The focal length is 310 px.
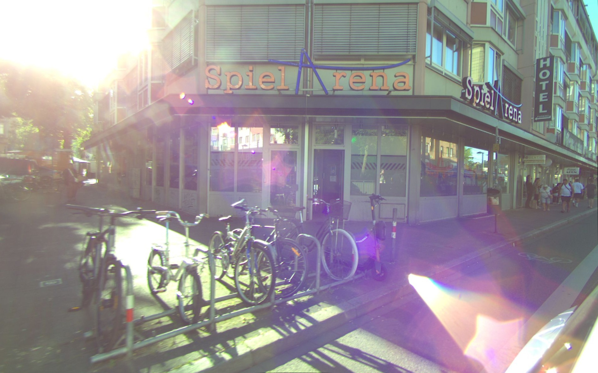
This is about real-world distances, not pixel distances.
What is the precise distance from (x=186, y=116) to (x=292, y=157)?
3483 millimetres

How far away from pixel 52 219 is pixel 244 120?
19.5ft

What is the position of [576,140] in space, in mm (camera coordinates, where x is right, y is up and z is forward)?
(18943, 2782, 20842)

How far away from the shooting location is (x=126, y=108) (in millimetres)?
17380

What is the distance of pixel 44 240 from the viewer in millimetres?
6035

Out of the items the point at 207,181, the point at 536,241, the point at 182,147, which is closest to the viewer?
the point at 536,241

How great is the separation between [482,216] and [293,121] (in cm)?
798

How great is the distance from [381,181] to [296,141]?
9.48 ft

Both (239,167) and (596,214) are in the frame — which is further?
(596,214)

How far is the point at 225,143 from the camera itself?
9.91 meters

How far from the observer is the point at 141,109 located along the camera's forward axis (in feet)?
35.8

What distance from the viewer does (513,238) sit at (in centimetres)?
764

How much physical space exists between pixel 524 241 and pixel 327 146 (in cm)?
580

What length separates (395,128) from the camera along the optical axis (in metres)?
10.1

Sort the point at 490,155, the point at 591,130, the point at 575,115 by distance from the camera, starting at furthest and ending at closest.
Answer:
the point at 591,130, the point at 575,115, the point at 490,155

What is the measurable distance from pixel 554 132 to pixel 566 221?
32.9 ft

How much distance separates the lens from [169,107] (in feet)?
30.6

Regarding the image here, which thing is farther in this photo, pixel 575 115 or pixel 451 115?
pixel 575 115

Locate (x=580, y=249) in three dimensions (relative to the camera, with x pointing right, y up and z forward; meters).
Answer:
(6.48, -1.46, 7.02)

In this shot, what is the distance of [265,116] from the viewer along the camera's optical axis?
905 centimetres

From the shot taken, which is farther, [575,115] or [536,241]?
[575,115]

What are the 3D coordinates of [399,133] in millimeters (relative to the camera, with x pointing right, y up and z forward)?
(3212, 1460, 9549)

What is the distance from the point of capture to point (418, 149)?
9.39 meters
